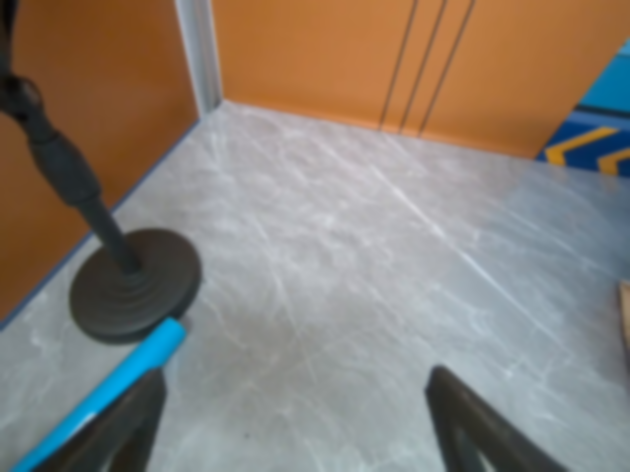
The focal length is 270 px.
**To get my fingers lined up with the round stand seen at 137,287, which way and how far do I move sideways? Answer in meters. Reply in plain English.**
The TCP must translate sideways to align with the round stand seen at 137,287, by 0.144 m left.

